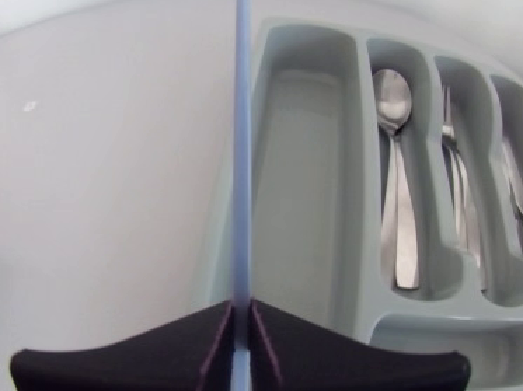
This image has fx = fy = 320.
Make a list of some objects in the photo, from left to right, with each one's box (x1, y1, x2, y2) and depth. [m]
1. metal spoon: [373, 69, 419, 289]; 0.242 m
2. metal fork: [442, 85, 487, 290]; 0.209 m

